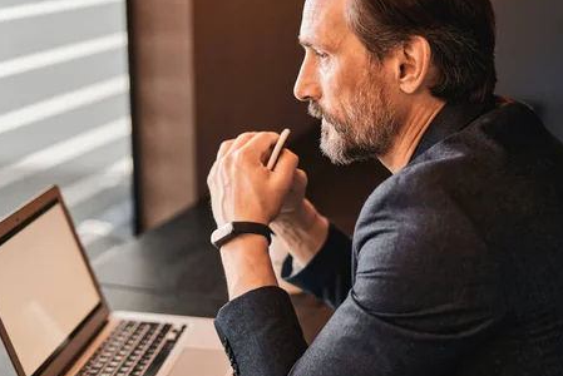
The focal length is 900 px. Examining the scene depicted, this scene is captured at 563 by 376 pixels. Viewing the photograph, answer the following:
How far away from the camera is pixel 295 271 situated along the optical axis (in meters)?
1.43

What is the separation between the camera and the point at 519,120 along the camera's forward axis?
41.5 inches

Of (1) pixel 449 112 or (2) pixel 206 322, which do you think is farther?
(2) pixel 206 322

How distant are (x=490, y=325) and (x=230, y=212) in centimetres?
38

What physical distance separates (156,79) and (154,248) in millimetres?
479

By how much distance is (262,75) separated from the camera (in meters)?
2.49

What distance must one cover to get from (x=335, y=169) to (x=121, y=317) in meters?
1.07

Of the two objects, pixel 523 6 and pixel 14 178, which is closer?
pixel 14 178

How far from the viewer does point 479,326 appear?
907 millimetres

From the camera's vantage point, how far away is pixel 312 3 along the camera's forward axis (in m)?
1.12

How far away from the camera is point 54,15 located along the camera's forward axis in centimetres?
189

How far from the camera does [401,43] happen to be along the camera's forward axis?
3.47 ft

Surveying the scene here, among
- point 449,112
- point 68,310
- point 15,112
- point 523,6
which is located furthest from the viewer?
point 523,6

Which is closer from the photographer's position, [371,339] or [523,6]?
[371,339]

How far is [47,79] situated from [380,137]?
3.28 ft

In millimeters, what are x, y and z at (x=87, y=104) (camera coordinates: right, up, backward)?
(-441, 189, -2071)

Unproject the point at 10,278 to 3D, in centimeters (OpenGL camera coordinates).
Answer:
(-36, -12, -121)

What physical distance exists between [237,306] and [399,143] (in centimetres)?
29

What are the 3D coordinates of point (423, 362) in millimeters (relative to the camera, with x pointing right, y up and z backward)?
(143, -177, -906)

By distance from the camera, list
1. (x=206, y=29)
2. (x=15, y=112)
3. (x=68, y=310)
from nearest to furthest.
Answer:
(x=68, y=310)
(x=15, y=112)
(x=206, y=29)

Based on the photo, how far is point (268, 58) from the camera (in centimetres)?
252

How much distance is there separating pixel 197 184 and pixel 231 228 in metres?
1.04

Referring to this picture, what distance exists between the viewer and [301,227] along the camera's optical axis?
1.40 meters
